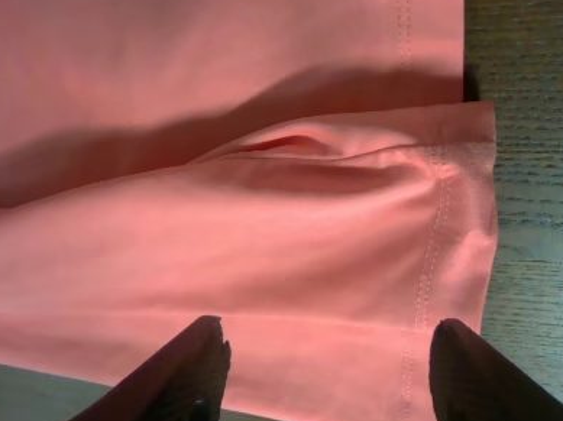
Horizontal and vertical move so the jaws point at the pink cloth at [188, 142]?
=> 4.9 centimetres to the left, 1.1 centimetres up
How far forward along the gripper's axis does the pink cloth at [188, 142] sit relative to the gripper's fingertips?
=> 8.2 centimetres
